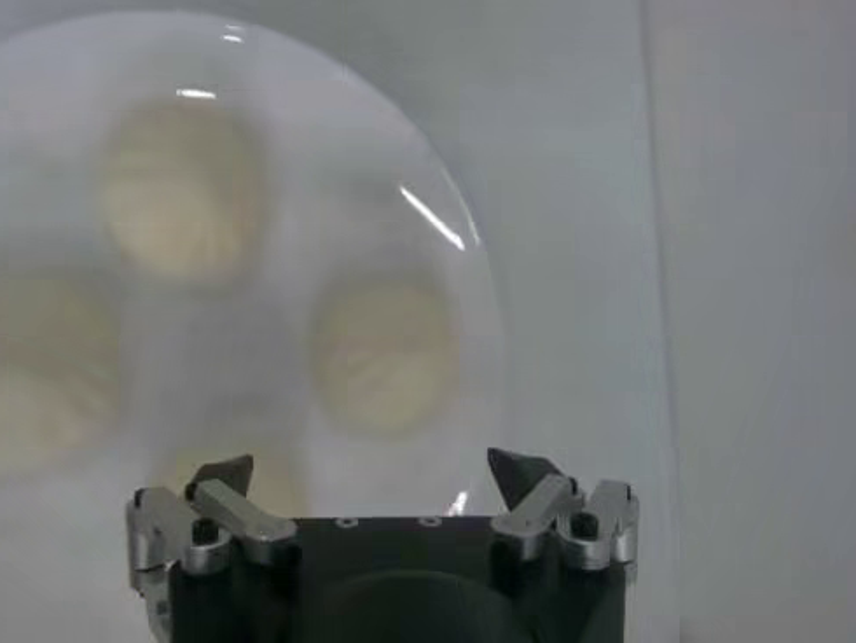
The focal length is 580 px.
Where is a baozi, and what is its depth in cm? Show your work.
Position in the image: (386, 353)
Edges: (384, 282), (384, 430)
Apparent size = 430 - 282 = 148 px
Actual size ≈ 8.1 cm
Depth = focal length × actual size / apparent size = 580 × 8.1 / 148 = 31.7 cm
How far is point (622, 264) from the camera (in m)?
0.404
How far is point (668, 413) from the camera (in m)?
0.419
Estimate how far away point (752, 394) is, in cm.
40.1
